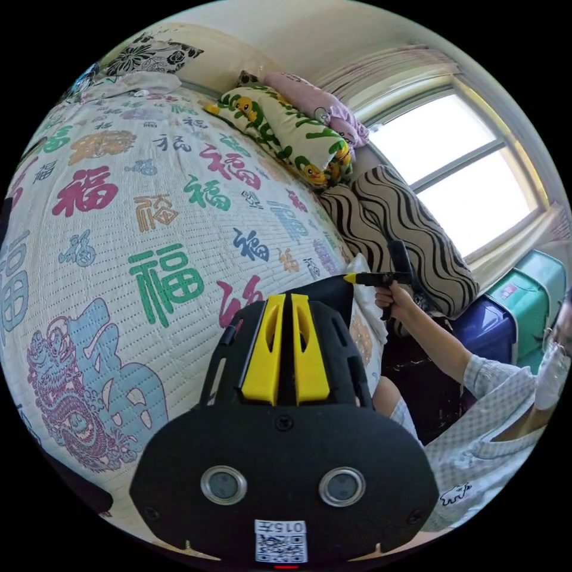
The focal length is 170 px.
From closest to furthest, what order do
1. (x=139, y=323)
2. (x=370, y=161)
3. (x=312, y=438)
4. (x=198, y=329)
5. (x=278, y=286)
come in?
1. (x=312, y=438)
2. (x=139, y=323)
3. (x=198, y=329)
4. (x=278, y=286)
5. (x=370, y=161)

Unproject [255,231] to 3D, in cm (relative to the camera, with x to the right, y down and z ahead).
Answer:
(-6.9, -13.3, 35.2)

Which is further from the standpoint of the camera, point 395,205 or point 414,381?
point 395,205

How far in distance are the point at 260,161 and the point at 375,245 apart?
0.749 meters

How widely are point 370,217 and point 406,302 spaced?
28.65 inches

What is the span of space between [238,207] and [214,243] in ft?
0.458

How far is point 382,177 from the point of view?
79.4cm

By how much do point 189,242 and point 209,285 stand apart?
79mm

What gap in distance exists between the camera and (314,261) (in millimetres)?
496

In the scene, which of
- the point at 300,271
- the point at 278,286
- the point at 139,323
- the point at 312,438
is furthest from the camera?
the point at 300,271

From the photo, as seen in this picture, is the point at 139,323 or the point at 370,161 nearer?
the point at 139,323

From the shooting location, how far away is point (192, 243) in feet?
0.756

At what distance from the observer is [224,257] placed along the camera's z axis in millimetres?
264

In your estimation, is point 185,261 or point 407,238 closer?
point 185,261

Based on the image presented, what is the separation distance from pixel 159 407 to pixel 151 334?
83 mm

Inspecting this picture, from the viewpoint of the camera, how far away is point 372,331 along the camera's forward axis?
0.637 metres

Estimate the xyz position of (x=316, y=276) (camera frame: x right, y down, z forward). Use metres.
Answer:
(0.084, -0.045, 0.471)

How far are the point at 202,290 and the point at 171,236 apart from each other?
100mm

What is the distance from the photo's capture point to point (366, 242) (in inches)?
34.81

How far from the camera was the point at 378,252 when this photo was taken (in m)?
0.867

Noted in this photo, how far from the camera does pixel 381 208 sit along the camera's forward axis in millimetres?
827

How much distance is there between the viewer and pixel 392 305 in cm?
38.5

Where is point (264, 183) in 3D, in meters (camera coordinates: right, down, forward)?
(-0.077, -0.372, 0.500)
